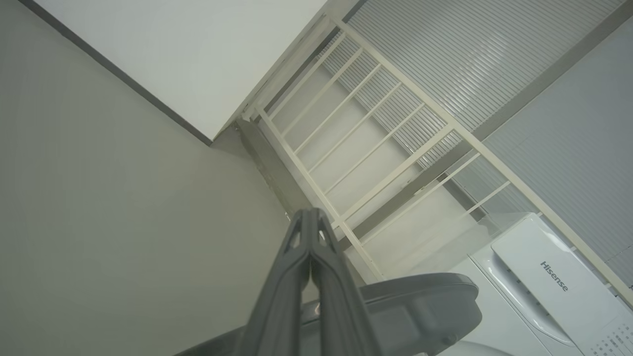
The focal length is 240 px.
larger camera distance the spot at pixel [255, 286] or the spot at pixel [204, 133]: the spot at pixel [204, 133]
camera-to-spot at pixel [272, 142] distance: 159.5 centimetres
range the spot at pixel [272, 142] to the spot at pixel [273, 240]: 70.6 centimetres
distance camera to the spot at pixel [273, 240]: 111.1 centimetres
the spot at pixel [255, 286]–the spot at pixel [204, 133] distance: 81.5 centimetres
